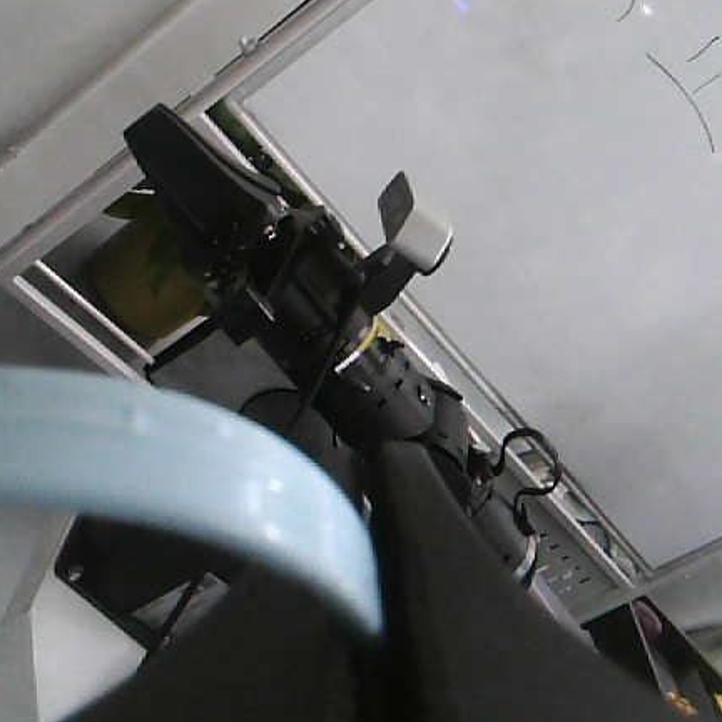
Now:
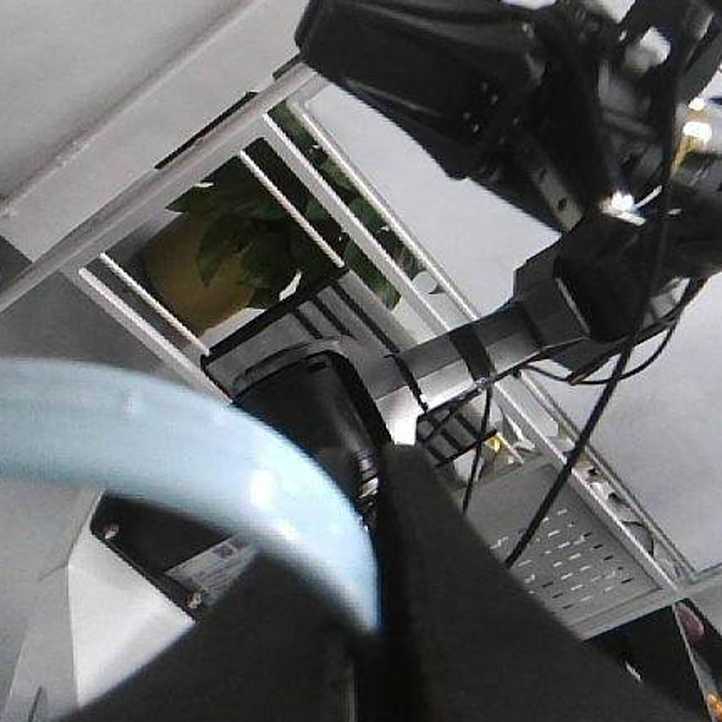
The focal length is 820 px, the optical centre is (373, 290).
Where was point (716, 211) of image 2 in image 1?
moved
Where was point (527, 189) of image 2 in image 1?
moved
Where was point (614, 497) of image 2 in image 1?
[569, 496]
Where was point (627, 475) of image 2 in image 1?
[581, 474]
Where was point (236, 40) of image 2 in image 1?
[176, 41]
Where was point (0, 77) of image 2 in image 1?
out of view
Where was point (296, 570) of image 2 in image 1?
on the gripper
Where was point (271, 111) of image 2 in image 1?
[209, 110]
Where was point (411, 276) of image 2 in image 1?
hidden
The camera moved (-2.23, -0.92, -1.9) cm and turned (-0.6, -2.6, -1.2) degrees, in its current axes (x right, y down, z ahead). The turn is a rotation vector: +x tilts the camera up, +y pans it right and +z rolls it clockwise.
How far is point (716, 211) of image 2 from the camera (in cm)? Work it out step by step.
In image 1: it moved, so can't triangulate
Depth by eye ≈ 36.6 cm
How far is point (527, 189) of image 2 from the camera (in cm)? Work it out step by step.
In image 1: it moved, so can't triangulate
Depth by eye ≈ 32.0 cm
